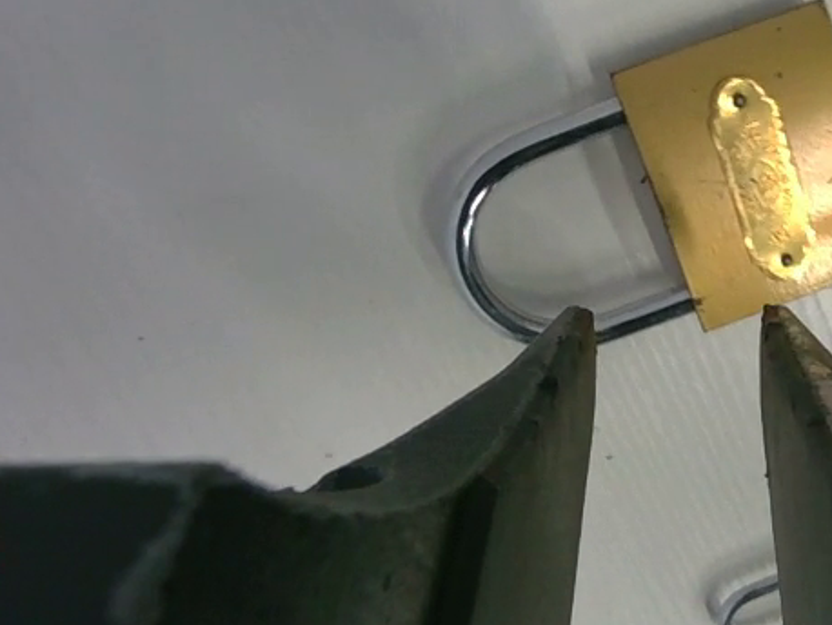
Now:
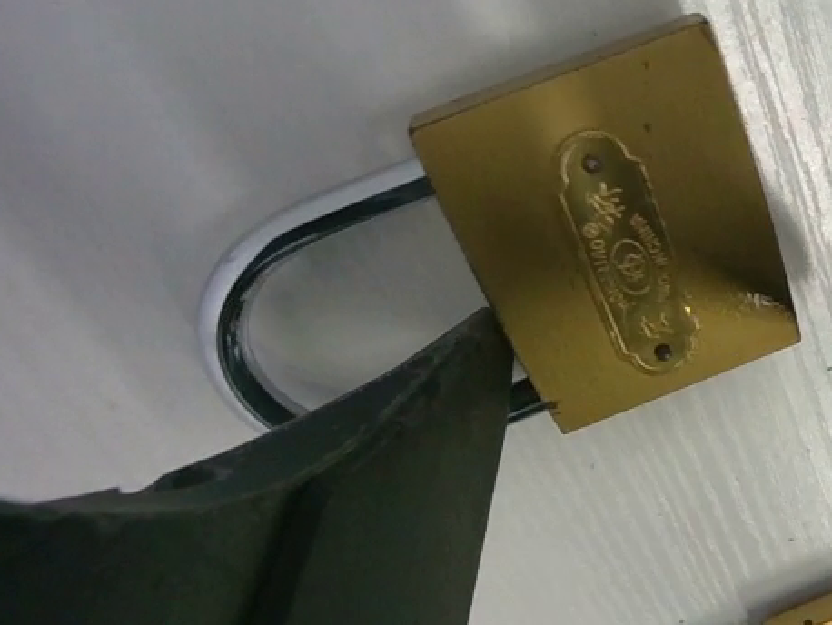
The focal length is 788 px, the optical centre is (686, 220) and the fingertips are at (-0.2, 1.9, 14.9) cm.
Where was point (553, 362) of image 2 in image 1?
[703, 264]
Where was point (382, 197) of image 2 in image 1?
[589, 125]
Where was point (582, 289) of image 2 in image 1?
[728, 201]
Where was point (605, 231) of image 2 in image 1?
[746, 155]
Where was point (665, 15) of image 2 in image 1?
[789, 1]
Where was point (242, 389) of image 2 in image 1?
[474, 290]
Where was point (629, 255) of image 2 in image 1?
[763, 175]
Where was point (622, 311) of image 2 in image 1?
[756, 221]
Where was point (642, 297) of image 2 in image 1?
[772, 210]
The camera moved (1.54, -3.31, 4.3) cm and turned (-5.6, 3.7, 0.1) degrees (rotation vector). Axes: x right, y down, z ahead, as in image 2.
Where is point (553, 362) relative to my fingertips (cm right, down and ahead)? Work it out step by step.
In image 1: (703, 264)
Lens distortion: small
Corrected for the turn = (703, 264) rotated by (5.6, -3.7, -0.1) degrees = (652, 187)
Shift in y = 187 − 362 = -175 px
Pixels from centre = 187 − 220 = -33 px
Depth = (focal length × move down − pixels from centre × move ahead) ÷ shift = (788 × (-3.31) − (-33) × 4.3) ÷ (-175) = (-2608.28 − (-141.9)) ÷ (-175) = -2466.38 ÷ (-175) = 14.1 cm
Right of the camera = (x − centre x) × depth ÷ focal length = (553 − 686) × 14.1 ÷ 788 = -2.4 cm
Down from the camera = (y − centre y) × depth ÷ focal length = (362 − 220) × 14.1 ÷ 788 = 2.5 cm
Offset = (right, down, depth) − fingertips = (-2.4, 2.5, 14.1) − (-0.2, 1.9, 14.9) = (-2.2, 0.6, -0.8) cm
Between the fingers? maybe
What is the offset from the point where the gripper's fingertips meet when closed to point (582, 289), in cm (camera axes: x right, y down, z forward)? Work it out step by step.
In image 1: (728, 201)
Lens distortion: small
Corrected for the turn = (728, 201) rotated by (5.6, -3.7, -0.1) degrees = (677, 124)
Shift in y = 124 − 289 = -165 px
Pixels from centre = 124 − 220 = -96 px
Depth = (focal length × move down − pixels from centre × move ahead) ÷ shift = (788 × (-3.31) − (-96) × 4.3) ÷ (-165) = (-2608.28 − (-412.8)) ÷ (-165) = -2195.48 ÷ (-165) = 13.3 cm
Right of the camera = (x − centre x) × depth ÷ focal length = (582 − 686) × 13.3 ÷ 788 = -1.8 cm
Down from the camera = (y − centre y) × depth ÷ focal length = (289 − 220) × 13.3 ÷ 788 = 1.2 cm
Offset = (right, down, depth) − fingertips = (-1.8, 1.2, 13.3) − (-0.2, 1.9, 14.9) = (-1.6, -0.7, -1.6) cm
Between the fingers? maybe
